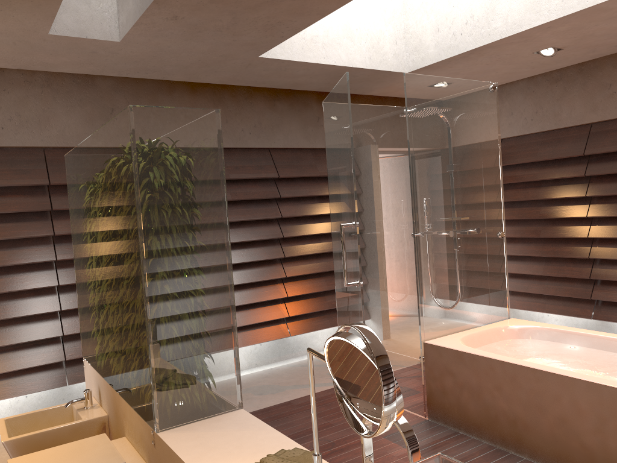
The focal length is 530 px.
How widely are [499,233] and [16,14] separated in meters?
3.27

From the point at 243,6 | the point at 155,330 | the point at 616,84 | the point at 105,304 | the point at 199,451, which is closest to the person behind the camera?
the point at 199,451

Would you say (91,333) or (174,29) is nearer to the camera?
(91,333)

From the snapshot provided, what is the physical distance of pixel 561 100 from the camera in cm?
510

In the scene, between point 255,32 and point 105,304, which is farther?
point 255,32

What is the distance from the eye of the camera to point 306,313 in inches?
205

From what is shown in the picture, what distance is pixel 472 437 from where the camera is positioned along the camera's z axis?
3116 millimetres

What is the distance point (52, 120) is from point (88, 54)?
81 cm

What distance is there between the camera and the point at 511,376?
2.86 meters

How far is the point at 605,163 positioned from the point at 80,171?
4331mm

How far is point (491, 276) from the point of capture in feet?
12.4

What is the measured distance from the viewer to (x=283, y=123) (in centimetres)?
514

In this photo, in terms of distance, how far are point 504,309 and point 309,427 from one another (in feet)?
5.35

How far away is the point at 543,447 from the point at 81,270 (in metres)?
2.62

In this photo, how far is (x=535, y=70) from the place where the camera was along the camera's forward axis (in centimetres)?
482

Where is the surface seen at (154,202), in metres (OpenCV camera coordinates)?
(-0.57, -0.11, 1.96)

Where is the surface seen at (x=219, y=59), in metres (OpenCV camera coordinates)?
(-0.64, -1.23, 3.82)

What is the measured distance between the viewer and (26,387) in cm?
389

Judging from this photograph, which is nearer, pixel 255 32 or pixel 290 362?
pixel 255 32

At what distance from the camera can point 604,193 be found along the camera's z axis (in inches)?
187

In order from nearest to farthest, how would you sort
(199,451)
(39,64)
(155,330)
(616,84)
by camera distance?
(199,451)
(155,330)
(39,64)
(616,84)

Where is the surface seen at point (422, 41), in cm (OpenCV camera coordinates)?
(94, -157, 442)

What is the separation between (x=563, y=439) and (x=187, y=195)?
216cm
